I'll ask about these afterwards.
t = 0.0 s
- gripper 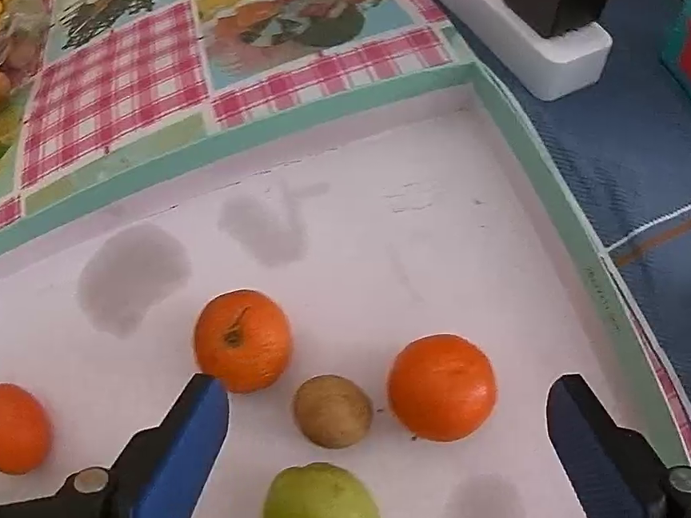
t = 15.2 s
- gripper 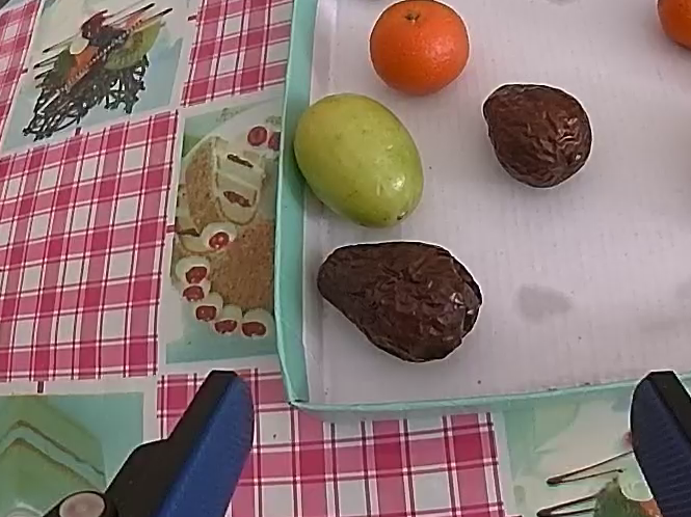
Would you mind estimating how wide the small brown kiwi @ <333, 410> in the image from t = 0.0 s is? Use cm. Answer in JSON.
{"answer_cm": 2.7}
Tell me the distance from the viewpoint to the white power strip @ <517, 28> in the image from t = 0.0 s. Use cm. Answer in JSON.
{"answer_cm": 22.6}
